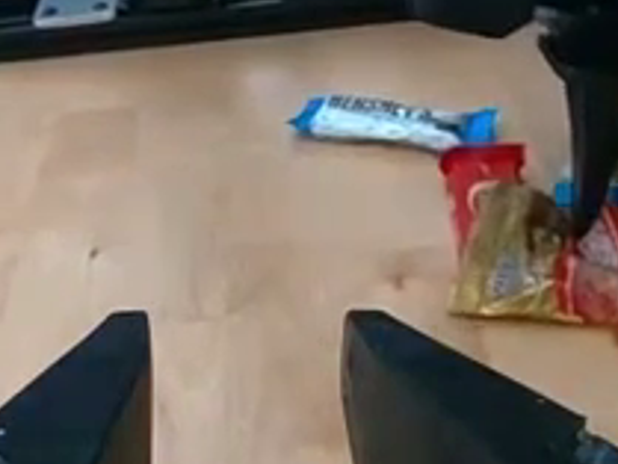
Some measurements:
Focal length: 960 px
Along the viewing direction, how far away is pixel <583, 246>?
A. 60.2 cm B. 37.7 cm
B
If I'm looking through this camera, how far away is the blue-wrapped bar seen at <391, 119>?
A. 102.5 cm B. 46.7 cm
B
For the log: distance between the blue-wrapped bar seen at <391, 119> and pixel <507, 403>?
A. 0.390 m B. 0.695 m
A
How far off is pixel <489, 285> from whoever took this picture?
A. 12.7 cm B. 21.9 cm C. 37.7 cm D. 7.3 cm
C
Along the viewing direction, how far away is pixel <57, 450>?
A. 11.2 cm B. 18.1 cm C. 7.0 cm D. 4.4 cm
C
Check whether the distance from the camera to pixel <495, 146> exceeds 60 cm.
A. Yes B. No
B
